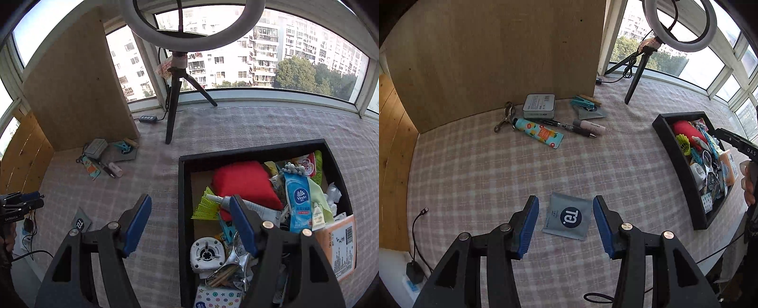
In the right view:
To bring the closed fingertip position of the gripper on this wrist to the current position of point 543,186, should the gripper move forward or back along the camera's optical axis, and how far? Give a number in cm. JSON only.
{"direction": "forward", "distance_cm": 12.9}

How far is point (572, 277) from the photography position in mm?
194

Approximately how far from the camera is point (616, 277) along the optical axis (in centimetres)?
19.5

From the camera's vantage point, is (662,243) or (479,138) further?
(479,138)

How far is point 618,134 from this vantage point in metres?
0.32

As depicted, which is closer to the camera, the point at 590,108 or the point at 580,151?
the point at 580,151

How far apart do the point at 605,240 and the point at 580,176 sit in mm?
196

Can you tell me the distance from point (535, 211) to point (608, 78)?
463mm

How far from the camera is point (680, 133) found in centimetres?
30.6

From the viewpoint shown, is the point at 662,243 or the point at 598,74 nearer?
the point at 662,243

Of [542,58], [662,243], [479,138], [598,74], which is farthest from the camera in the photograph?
[598,74]

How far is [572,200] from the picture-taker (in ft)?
0.81

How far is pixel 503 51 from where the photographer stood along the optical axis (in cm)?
21.1

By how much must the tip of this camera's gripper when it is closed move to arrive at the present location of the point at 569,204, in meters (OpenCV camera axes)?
(0.005, 0.043, 0.114)

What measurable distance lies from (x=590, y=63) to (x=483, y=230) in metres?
0.41

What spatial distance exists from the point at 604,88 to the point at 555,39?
0.21 m

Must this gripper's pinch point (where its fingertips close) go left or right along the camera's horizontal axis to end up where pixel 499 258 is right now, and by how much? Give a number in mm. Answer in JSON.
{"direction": "left", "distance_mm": 32}

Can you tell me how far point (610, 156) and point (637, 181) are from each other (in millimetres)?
81

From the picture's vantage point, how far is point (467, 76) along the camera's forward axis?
22.6 centimetres

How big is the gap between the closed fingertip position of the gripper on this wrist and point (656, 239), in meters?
0.09

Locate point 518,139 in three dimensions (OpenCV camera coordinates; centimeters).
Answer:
(-9.9, -4.4, 29.4)

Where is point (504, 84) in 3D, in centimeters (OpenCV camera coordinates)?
(-14.0, -17.1, 27.6)

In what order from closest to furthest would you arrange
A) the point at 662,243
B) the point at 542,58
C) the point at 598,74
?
the point at 662,243
the point at 542,58
the point at 598,74

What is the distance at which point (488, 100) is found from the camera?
294mm

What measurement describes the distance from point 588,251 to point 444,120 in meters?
0.47

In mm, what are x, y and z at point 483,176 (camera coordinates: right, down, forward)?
(-164, 32, 255)

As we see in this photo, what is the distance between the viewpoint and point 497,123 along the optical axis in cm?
30.6
